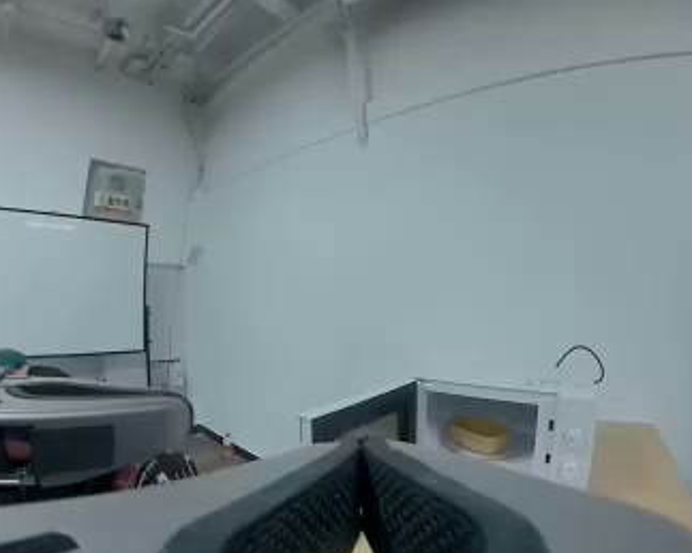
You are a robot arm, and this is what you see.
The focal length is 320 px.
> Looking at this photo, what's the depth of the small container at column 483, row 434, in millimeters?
782 mm
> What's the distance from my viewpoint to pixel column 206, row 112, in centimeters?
242.4 cm
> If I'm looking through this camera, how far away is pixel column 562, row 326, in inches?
39.1 in
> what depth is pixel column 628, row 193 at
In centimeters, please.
86.0 cm
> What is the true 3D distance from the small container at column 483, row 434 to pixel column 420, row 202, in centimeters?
92.4 cm
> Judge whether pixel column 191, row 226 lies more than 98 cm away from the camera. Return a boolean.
True
